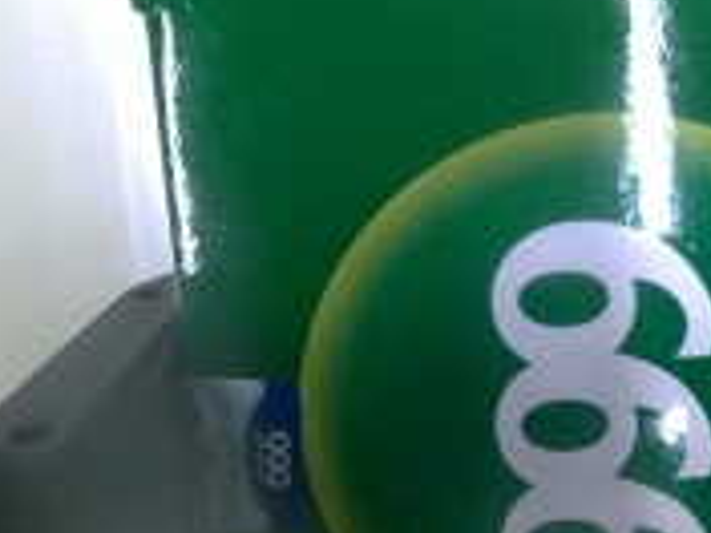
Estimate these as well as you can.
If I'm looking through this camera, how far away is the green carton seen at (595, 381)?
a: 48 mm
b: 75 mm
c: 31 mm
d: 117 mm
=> b: 75 mm
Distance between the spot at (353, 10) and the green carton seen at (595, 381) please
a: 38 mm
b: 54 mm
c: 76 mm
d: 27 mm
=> a: 38 mm
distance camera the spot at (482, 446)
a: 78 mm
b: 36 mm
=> a: 78 mm
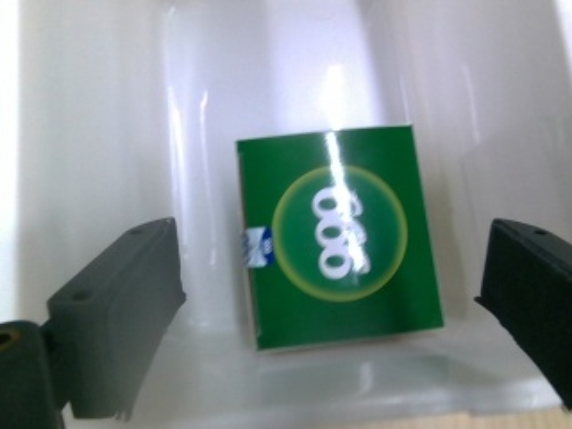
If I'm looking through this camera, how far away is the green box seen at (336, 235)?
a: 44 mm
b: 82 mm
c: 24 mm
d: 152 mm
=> d: 152 mm
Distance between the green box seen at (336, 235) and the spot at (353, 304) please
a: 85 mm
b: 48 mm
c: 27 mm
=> c: 27 mm
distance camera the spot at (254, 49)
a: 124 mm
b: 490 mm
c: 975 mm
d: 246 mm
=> d: 246 mm
